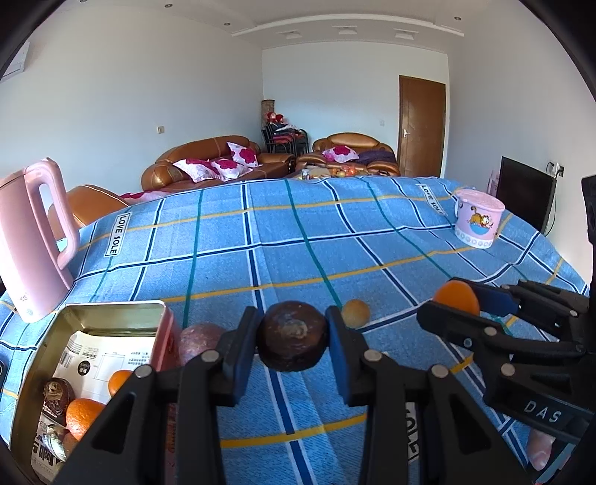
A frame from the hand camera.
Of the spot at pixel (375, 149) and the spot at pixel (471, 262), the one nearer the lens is the spot at pixel (471, 262).
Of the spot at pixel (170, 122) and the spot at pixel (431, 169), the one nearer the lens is the spot at pixel (170, 122).
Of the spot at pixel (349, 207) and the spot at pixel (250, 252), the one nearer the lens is the spot at pixel (250, 252).
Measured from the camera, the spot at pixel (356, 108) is 3.33 m away.
